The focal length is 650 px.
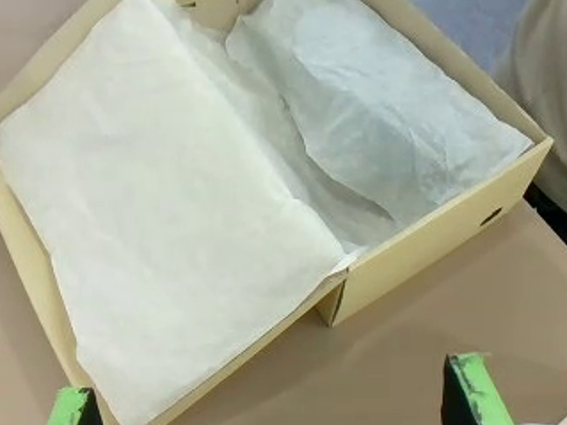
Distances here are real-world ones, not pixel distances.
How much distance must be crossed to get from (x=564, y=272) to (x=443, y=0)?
146.3cm

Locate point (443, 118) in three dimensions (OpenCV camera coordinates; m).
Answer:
(0.127, -0.074, 0.498)

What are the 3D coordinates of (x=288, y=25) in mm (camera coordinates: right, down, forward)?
(5, -169, 571)

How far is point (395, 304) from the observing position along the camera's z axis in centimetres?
54.0

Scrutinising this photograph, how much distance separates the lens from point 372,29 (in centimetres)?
54.4

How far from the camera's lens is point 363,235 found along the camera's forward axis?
1.783ft

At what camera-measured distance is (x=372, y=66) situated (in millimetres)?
535

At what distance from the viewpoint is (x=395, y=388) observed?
1.638ft

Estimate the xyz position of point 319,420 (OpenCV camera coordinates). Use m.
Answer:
(0.028, 0.162, 0.487)

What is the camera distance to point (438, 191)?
501 millimetres

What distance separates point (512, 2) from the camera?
1.792 m

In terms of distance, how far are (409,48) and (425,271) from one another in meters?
0.191

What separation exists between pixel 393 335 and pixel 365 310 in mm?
33

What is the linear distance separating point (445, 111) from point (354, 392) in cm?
23.3

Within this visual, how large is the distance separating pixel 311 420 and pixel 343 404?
2.8 centimetres

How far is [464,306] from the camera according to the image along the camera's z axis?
0.529 meters

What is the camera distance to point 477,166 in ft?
1.572

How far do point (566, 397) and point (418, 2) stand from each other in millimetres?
1546
